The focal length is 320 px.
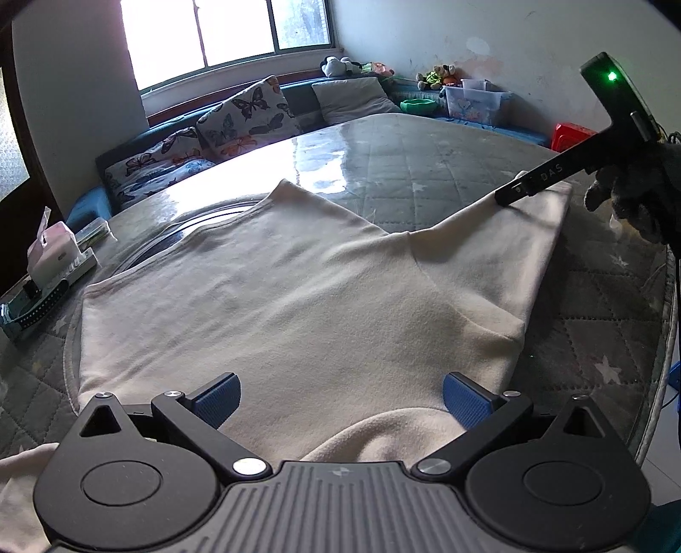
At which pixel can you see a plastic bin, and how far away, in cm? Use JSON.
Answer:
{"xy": [473, 102], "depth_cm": 169.4}

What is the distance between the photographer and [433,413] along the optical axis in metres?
0.140

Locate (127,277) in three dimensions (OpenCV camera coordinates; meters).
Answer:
(-0.232, -0.023, 0.284)

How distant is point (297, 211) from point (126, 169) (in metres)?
1.748

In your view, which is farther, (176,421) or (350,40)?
(350,40)

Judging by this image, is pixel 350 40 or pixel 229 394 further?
pixel 350 40

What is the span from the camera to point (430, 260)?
222 mm

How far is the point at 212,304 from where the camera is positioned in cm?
23.6

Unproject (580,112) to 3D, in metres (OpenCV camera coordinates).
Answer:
(1.518, -1.182, 1.297)

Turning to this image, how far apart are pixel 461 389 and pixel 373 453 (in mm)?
48

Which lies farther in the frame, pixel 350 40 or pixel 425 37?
pixel 350 40

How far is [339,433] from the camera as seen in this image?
0.456 ft

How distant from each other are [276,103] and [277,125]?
0.170m

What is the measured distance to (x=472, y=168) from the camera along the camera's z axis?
38.0cm

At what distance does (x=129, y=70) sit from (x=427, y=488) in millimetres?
2350

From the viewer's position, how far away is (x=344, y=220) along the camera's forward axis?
0.960ft

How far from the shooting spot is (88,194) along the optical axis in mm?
1272

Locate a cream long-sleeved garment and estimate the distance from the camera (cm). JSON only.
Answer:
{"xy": [277, 298], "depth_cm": 23.1}

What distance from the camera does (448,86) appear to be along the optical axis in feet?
5.883
